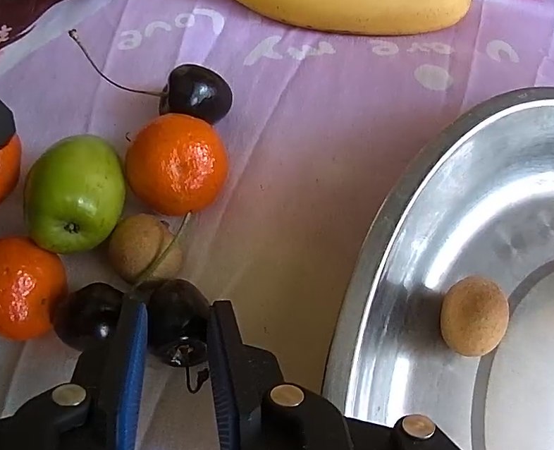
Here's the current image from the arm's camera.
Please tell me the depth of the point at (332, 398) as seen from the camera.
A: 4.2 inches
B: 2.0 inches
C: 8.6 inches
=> A
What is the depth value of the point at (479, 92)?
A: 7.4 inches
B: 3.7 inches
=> A
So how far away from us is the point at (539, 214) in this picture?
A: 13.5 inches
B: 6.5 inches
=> B
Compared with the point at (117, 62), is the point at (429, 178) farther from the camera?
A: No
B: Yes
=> A
